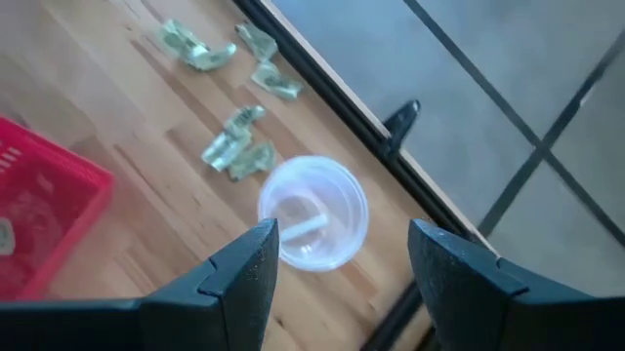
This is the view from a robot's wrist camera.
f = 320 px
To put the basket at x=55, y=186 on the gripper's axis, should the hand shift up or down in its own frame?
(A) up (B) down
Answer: B
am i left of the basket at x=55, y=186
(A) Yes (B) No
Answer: B
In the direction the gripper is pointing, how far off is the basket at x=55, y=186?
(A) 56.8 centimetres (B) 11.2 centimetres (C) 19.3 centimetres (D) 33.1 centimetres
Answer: C
